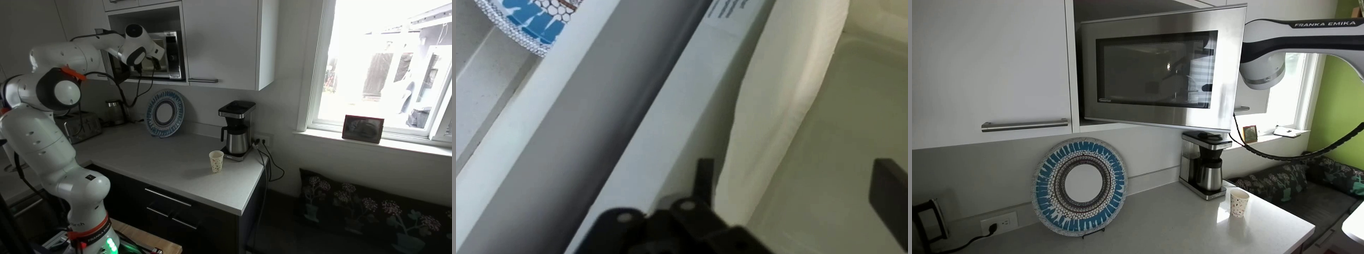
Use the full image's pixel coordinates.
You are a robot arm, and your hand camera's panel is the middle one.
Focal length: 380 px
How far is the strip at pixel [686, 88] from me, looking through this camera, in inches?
8.6 inches
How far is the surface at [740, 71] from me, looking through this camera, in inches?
8.8 inches
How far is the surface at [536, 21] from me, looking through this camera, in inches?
22.3 inches
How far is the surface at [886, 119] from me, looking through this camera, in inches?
18.2 inches
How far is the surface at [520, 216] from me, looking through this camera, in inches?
7.5 inches
